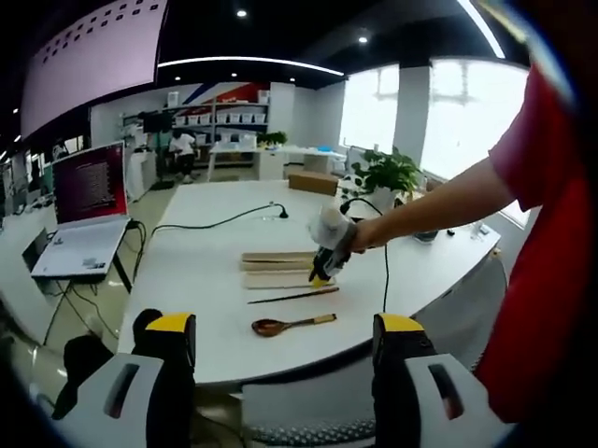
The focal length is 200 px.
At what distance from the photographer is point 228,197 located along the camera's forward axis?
0.990 meters

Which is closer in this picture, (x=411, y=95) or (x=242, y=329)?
(x=242, y=329)

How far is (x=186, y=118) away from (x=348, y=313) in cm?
621.5

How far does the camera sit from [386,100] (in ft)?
10.045

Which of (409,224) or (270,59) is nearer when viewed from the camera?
(409,224)

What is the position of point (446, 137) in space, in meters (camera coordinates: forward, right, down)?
(2.048, 2.253, -1.315)

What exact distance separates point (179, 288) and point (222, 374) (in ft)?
0.822

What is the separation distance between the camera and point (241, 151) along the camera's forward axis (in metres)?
2.998

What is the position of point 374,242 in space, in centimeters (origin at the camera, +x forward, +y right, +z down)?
(35.3, 15.3, 2.9)

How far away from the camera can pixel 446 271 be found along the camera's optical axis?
0.564 metres

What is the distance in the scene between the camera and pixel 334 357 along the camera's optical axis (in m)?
0.315

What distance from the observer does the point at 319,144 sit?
562.7cm

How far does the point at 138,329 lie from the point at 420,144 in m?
3.592

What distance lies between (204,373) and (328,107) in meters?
6.152

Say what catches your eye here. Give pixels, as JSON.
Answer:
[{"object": "laptop", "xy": [84, 219]}]

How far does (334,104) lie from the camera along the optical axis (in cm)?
473.4

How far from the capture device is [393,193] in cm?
102.2

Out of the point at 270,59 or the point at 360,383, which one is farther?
the point at 270,59
